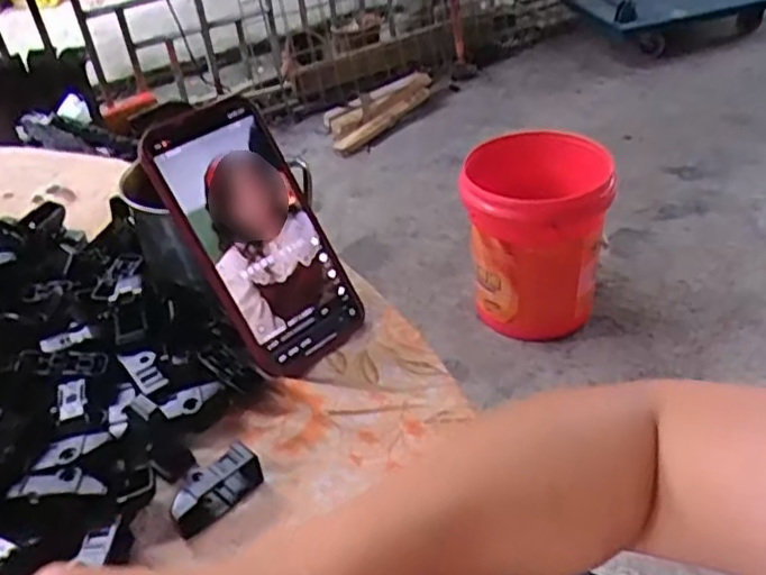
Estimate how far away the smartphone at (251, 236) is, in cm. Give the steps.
Opposite edges: (183, 113), (323, 357)
Actual span across the line of sight ~ 16.3 cm
Apparent span = sqrt((323 - 183)**2 + (357 - 113)**2) = 281 px
Focal length ~ 710 px
Depth = focal length * actual span / apparent span = 710 * 16.3 / 281 = 41.2 cm
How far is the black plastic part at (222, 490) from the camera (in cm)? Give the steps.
Opposite edges: (171, 518), (257, 456)
Actual span across the line of sight ~ 5.3 cm
Apparent span = sqrt((257 - 171)**2 + (518 - 456)**2) = 106 px
Depth = focal length * actual span / apparent span = 710 * 5.3 / 106 = 35.5 cm
